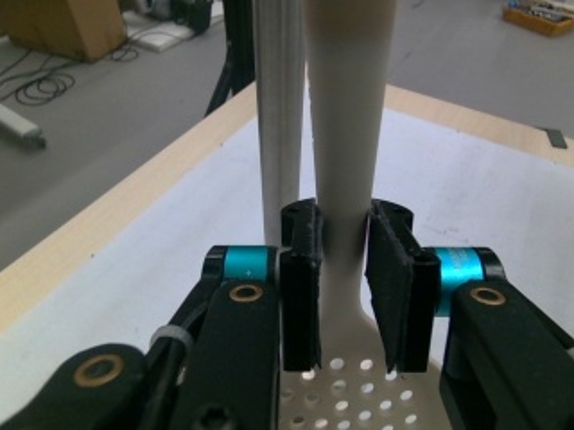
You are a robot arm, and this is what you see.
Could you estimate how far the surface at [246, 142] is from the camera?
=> Approximately 0.502 m
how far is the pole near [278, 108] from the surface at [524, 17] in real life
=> Approximately 3.055 m
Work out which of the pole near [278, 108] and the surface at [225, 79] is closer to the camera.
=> The pole near [278, 108]
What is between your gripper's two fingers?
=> The handle of a pale perforated utensil is between them.
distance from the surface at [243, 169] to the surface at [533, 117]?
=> Approximately 1.776 m
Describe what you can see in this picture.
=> My black gripper with shiny blue parts is closed around the pale handle of a utensil with a holed head, in front of a metal pole and a white-topped table with wooden edges.
